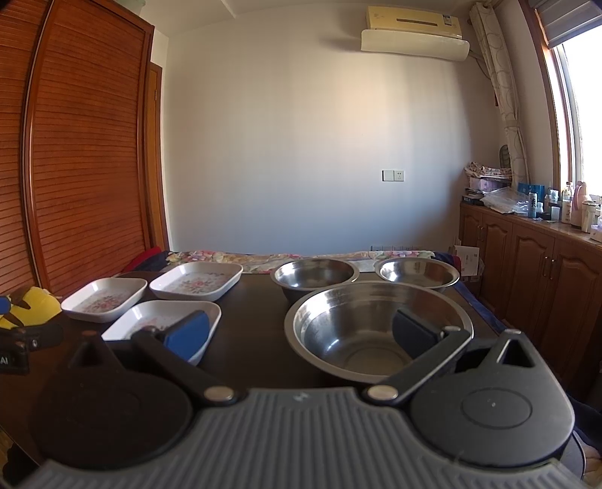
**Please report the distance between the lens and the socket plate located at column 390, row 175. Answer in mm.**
2047 mm

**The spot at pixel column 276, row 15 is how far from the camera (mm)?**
1788 mm

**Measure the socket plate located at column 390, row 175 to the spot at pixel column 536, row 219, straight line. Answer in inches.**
46.4 in

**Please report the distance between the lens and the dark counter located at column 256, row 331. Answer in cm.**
32.0 cm

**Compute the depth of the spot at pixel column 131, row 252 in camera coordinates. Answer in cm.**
115.0 cm

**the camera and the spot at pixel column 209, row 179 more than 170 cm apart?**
Yes

